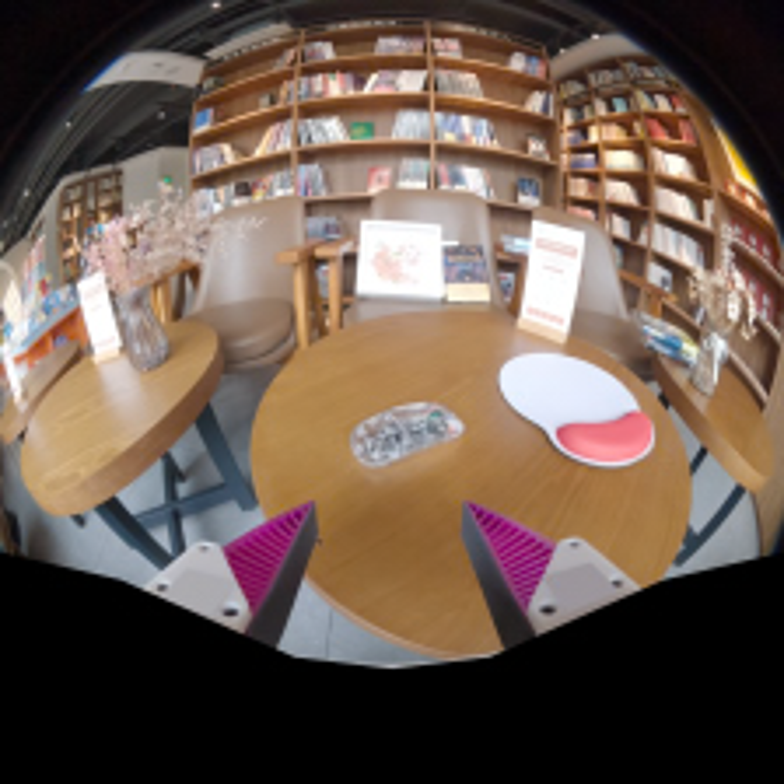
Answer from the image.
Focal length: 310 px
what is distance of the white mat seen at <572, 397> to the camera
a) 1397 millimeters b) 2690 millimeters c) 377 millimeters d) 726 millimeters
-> c) 377 millimeters
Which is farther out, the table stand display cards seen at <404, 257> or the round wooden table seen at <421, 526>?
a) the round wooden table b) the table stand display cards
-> b) the table stand display cards
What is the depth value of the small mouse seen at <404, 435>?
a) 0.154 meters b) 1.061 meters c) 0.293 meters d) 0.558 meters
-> c) 0.293 meters
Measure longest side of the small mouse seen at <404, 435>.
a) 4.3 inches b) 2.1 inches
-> a) 4.3 inches
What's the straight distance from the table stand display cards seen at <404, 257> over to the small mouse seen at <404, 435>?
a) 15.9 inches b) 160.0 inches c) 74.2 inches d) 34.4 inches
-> d) 34.4 inches
